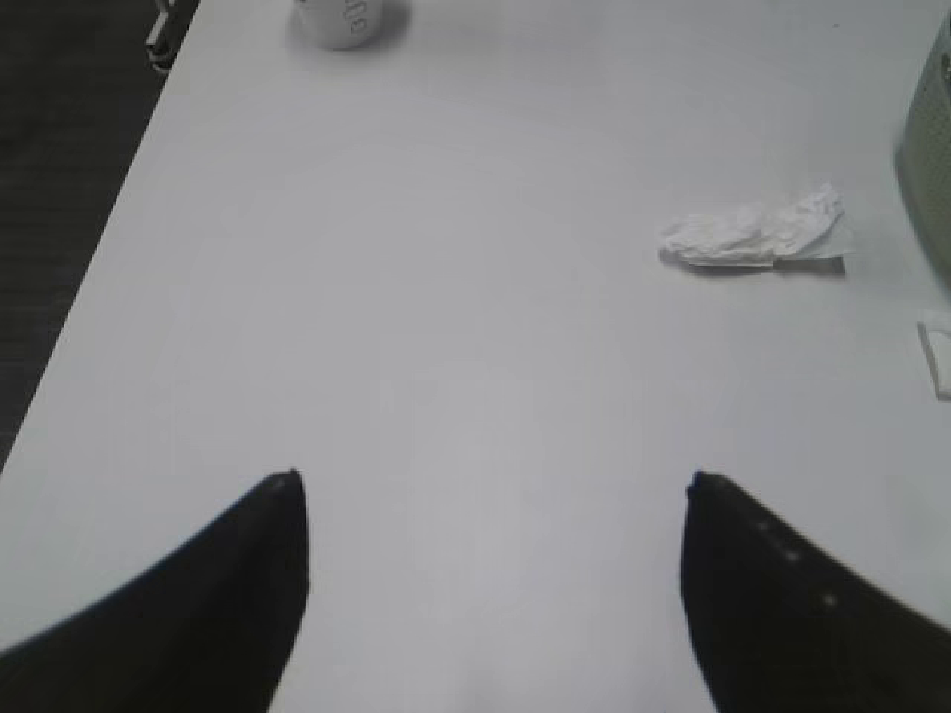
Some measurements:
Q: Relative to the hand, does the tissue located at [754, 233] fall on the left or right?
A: right
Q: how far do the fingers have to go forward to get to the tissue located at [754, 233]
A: approx. 30.4 cm
